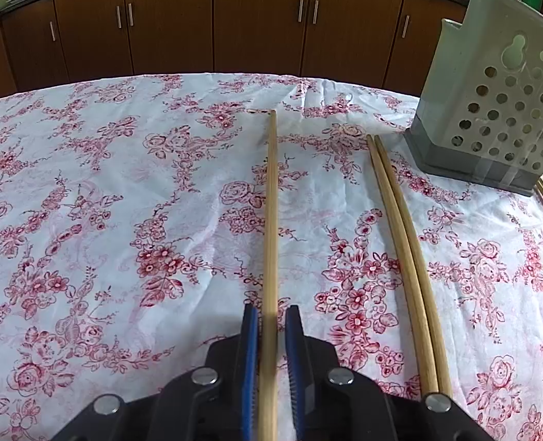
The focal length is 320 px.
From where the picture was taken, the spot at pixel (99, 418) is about 0.05 m away.
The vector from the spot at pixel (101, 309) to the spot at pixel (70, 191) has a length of 0.09 m.
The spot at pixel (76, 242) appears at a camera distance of 0.15 m.
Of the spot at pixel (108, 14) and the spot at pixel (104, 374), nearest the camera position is the spot at pixel (104, 374).
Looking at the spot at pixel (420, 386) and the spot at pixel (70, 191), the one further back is the spot at pixel (70, 191).
